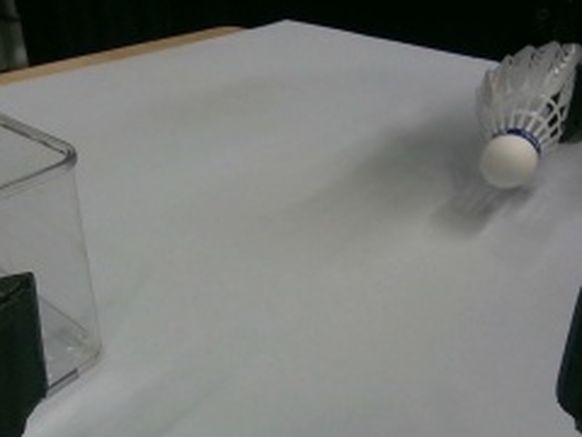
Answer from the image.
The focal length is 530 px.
Input: the white shuttlecock, width
Use mm. Leave out the unit.
Output: 44
Input: How far from the camera would you say the white shuttlecock is? Use mm. Leave out the unit.
Output: 269
